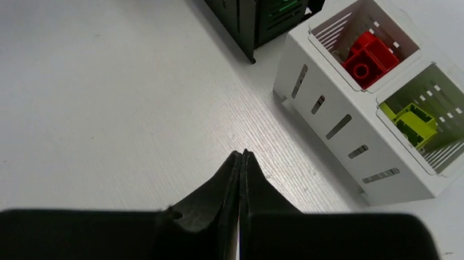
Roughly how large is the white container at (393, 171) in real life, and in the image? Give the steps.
Actual size ≈ 18.3 cm
Opposite edges: (311, 19), (454, 178)
Size in the image = √((454 − 311)² + (178 − 19)²) = 214 px
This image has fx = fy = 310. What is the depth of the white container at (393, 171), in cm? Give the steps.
Distance = focal length × actual size / size in the image = 310 × 18.3 / 214 = 26.5 cm
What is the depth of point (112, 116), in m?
0.391
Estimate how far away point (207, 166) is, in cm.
37.7
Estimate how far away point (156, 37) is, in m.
0.427
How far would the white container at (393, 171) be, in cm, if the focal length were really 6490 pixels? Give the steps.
Distance = focal length × actual size / size in the image = 6490 × 18.3 / 214 = 555.0 cm
